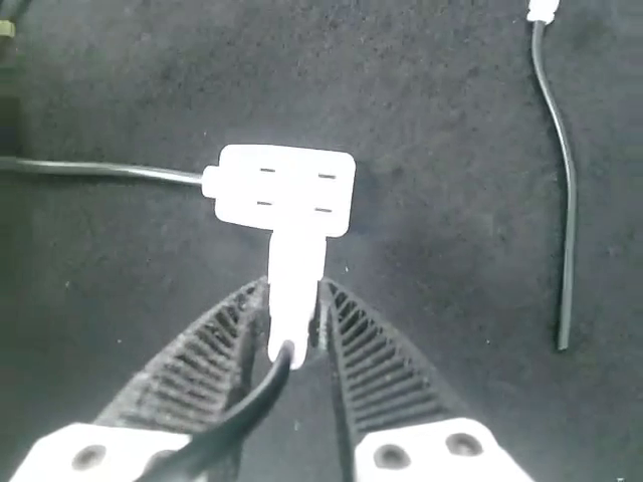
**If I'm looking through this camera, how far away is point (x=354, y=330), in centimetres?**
10.8 cm

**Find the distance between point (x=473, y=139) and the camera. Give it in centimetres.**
17.8 cm

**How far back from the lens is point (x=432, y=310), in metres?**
0.183 m

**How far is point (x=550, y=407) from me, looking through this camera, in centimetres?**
18.4 cm

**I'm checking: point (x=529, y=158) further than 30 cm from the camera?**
no

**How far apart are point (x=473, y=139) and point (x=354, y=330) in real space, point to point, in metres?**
0.106 m

